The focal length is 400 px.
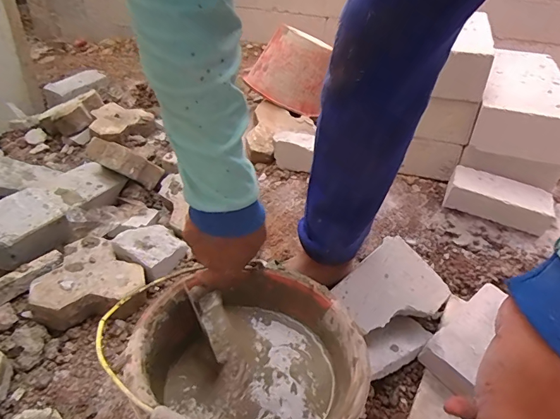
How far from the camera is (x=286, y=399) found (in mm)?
511

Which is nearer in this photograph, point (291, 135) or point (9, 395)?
point (9, 395)

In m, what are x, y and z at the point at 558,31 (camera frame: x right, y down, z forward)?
(1.250, -0.799, 1.794)

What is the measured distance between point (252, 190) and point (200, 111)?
0.292ft

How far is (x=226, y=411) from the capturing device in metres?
0.497

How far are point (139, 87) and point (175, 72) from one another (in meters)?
1.099

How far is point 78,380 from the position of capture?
2.126ft

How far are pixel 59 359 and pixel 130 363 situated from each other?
0.301 meters

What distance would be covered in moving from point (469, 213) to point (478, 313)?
0.790ft

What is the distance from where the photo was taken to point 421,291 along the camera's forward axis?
68.5 cm

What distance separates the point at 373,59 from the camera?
0.465 metres

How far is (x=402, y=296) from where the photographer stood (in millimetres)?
678

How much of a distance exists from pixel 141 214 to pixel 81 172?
0.570 ft

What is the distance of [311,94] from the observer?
1132 mm

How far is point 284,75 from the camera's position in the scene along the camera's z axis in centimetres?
110.0

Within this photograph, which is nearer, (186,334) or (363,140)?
(363,140)

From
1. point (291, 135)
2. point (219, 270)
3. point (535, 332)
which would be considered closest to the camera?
point (535, 332)

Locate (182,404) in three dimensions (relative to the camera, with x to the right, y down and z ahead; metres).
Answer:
(-0.123, 0.248, 0.507)

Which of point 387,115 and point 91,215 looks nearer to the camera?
point 387,115

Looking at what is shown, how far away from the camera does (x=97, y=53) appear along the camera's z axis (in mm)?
2194

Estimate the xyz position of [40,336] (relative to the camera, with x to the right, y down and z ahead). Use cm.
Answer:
(-40.5, 21.5, 67.7)

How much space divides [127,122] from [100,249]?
0.506 meters

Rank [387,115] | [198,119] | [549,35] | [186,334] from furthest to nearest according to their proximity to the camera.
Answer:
[549,35] → [186,334] → [387,115] → [198,119]
